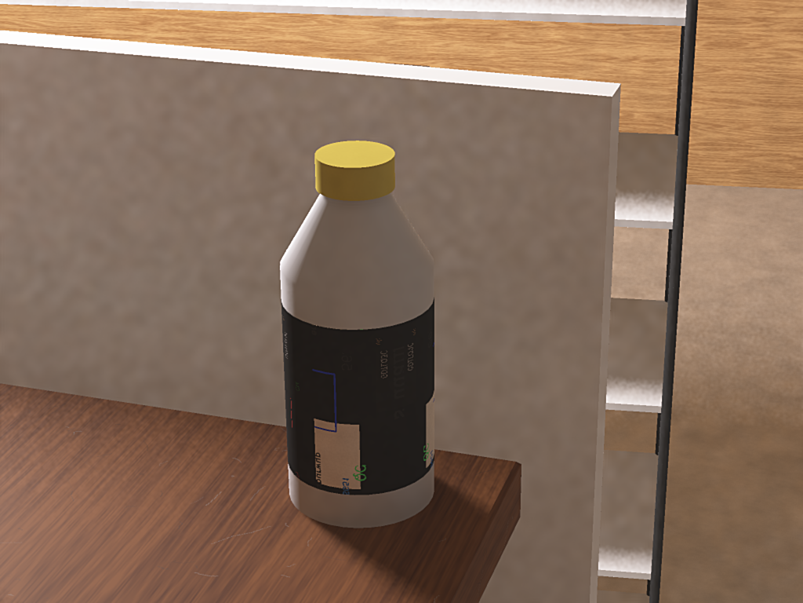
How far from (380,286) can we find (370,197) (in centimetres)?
3.3

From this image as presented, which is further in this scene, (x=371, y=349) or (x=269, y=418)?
(x=269, y=418)

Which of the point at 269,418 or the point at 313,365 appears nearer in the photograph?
the point at 313,365

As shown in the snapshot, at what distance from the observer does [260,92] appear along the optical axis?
81.7 centimetres

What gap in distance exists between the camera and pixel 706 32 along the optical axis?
3146mm

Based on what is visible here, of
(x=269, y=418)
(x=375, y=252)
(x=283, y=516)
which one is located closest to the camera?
(x=375, y=252)

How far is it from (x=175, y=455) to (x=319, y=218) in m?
0.14

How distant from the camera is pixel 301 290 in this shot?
63.8 centimetres

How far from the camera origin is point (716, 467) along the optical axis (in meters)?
2.30

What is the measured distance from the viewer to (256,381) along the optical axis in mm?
885

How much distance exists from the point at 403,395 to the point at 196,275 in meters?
0.24

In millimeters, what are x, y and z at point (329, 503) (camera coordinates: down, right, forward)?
(79, -28, 670)

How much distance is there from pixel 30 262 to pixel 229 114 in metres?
0.15

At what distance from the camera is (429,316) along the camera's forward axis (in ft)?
2.15

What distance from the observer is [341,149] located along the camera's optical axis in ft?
2.11

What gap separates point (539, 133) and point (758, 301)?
6.781 feet

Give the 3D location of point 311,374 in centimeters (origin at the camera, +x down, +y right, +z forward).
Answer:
(2.8, -3.4, 65.0)

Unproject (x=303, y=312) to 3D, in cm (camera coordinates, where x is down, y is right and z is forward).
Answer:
(0.4, -3.7, 64.1)

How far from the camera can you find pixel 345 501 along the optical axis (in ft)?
2.19

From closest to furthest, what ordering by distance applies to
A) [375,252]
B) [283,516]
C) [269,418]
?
1. [375,252]
2. [283,516]
3. [269,418]

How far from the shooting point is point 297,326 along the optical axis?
647mm

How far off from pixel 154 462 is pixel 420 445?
0.12 m
